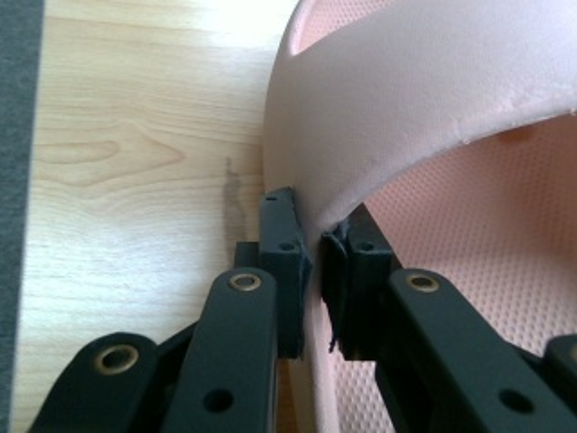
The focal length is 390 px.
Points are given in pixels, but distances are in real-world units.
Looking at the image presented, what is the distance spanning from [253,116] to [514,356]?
0.15 meters

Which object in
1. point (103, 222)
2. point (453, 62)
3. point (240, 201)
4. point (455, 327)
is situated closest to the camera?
point (455, 327)

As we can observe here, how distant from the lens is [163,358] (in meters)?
0.06

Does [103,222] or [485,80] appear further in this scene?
[103,222]

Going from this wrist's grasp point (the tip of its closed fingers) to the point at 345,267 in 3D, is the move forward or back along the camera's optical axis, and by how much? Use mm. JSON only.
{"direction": "back", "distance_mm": 29}

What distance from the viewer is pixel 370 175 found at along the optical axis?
85mm

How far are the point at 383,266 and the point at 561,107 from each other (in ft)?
0.15

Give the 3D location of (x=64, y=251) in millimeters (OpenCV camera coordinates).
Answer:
(-78, 12, 131)

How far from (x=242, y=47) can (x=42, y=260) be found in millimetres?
133

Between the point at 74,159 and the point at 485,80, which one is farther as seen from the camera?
the point at 74,159

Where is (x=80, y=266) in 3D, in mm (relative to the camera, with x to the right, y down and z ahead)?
(-72, 17, 131)

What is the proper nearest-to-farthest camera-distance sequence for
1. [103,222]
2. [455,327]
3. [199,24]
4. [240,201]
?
[455,327], [103,222], [240,201], [199,24]

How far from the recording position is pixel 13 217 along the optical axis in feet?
2.48

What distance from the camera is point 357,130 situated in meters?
0.09

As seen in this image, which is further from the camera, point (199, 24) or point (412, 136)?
point (199, 24)

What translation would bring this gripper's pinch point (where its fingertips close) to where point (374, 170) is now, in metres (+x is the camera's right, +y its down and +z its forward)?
(0.014, -0.012, -0.028)

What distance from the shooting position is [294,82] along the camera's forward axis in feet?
0.37

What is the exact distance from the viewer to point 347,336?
0.282 feet

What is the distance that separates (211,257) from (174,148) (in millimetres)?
48

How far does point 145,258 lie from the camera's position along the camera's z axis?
0.462 feet

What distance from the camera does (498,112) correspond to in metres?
0.08

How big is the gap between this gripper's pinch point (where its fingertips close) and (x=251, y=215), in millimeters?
55

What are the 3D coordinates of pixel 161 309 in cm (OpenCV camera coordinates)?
(-4.5, 3.3, 13.7)

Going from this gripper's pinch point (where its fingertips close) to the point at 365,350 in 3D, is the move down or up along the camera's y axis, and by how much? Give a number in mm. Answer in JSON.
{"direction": "down", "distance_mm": 28}

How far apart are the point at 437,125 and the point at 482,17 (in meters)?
0.03

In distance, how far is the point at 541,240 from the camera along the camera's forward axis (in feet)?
0.59

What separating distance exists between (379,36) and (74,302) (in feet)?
0.40
